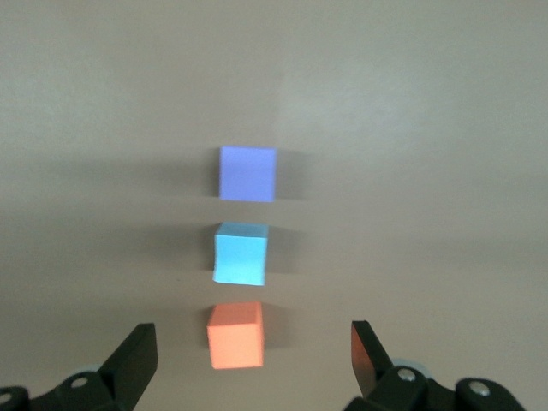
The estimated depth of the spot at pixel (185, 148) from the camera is 41.4 cm.
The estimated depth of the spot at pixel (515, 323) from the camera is 47.4 cm.
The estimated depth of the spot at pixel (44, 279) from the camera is 44.7 cm.
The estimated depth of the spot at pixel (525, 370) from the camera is 49.0 cm.
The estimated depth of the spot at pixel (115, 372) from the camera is 11.3 cm.
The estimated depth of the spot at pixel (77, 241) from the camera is 43.6 cm.
